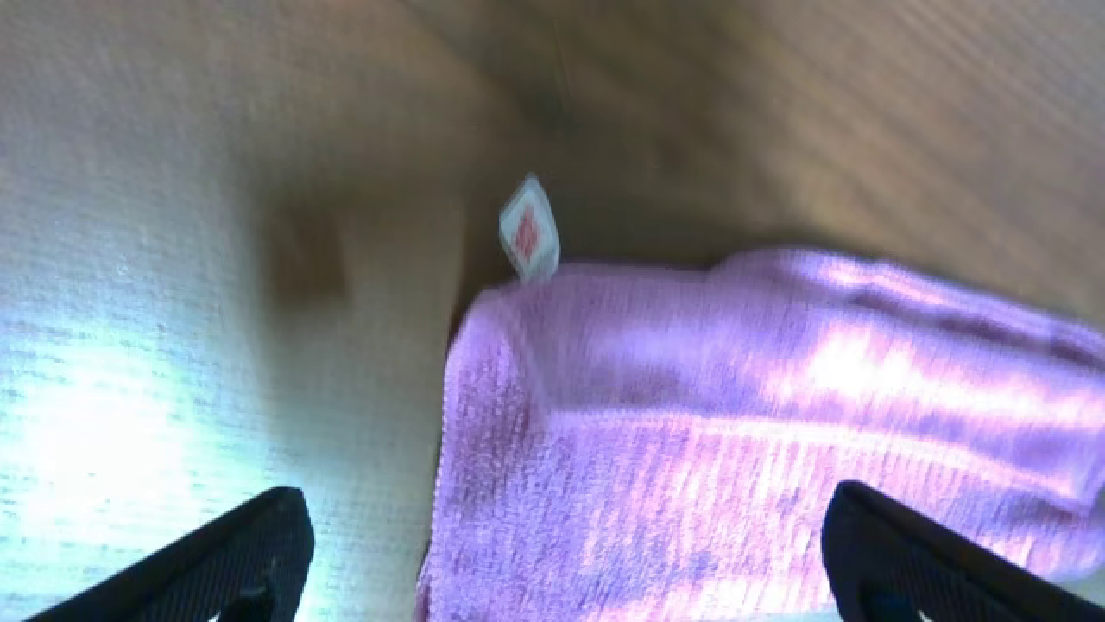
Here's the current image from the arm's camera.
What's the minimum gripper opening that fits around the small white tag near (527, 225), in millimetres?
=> Something like 15 millimetres.
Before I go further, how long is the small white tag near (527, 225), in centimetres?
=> Around 2.4 centimetres long.
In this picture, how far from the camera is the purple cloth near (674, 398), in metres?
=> 0.159 metres from the camera.
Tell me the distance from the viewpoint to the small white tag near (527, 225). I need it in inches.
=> Maybe 5.9 inches.
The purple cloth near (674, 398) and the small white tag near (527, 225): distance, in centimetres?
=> 6.3 centimetres
